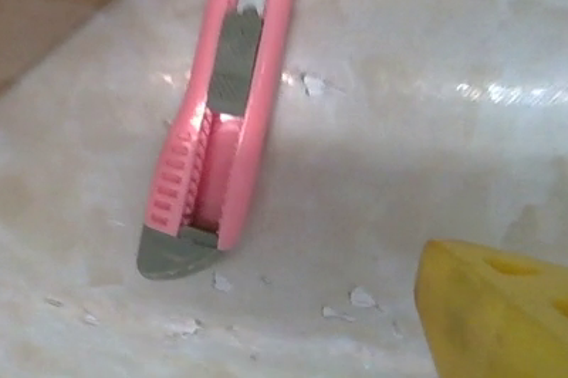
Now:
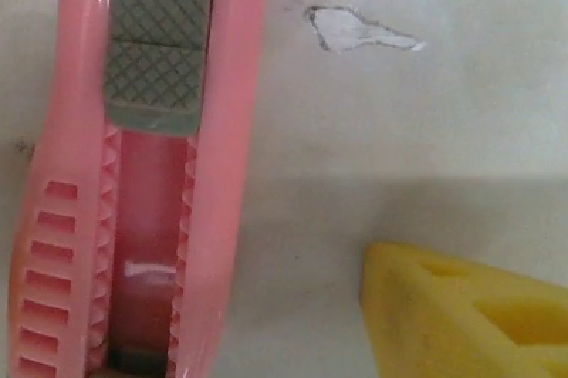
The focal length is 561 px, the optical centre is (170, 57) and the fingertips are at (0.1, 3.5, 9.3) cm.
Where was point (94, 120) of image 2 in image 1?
[201, 106]
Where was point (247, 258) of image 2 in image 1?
[264, 193]
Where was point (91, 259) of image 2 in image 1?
[191, 169]
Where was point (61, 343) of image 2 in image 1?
[172, 207]
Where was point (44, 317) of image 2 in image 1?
[166, 194]
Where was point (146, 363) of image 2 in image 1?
[209, 227]
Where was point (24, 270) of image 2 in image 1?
[161, 172]
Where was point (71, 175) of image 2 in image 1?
[188, 129]
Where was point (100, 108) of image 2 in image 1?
[204, 101]
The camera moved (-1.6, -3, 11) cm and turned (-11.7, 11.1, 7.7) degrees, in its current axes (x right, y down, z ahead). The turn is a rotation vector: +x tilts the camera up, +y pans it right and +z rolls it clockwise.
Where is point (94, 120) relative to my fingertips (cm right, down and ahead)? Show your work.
Match in image 1: (201, 106)
Lens distortion: small
Without the rotation = (201, 106) rotated by (11.7, -11.1, -7.7) degrees = (90, -6)
Parallax in y = -6 - 120 = -126 px
Pixels from centre = -6 - 57 = -63 px
Depth = (focal length * move down - pixels from centre * move ahead) / parallax = (561 * (-3) - (-63) * 11) / (-126) = (-1683 - (-693)) / (-126) = -990 / (-126) = 7.9 cm
Right of the camera = (x - centre x) * depth / focal length = (94 - 170) * 7.9 / 561 = -1.1 cm
Down from the camera = (y - centre y) * depth / focal length = (120 - 57) * 7.9 / 561 = 0.9 cm
From the fingertips = (right, down, depth) - fingertips = (-1.1, 0.9, 7.9) - (0.1, 3.5, 9.3) = (-1.2, -2.6, -1.4) cm
Would closing now pinch that exact spot? no
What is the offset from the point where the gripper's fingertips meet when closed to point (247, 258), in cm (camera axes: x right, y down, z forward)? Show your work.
Match in image 1: (264, 193)
Lens distortion: small
Without the rotation = (264, 193) rotated by (11.7, -11.1, -7.7) degrees = (162, 69)
Parallax in y = 69 - 258 = -189 px
Pixels from centre = 69 - 57 = 12 px
Depth = (focal length * move down - pixels from centre * move ahead) / parallax = (561 * (-3) - 12 * 11) / (-189) = (-1683 - 132) / (-189) = -1815 / (-189) = 9.6 cm
Right of the camera = (x - centre x) * depth / focal length = (247 - 170) * 9.6 / 561 = 1.3 cm
Down from the camera = (y - centre y) * depth / focal length = (258 - 57) * 9.6 / 561 = 3.4 cm
From the fingertips = (right, down, depth) - fingertips = (1.3, 3.4, 9.6) - (0.1, 3.5, 9.3) = (1.2, -0.1, 0.3) cm
Would closing now pinch that exact spot? yes
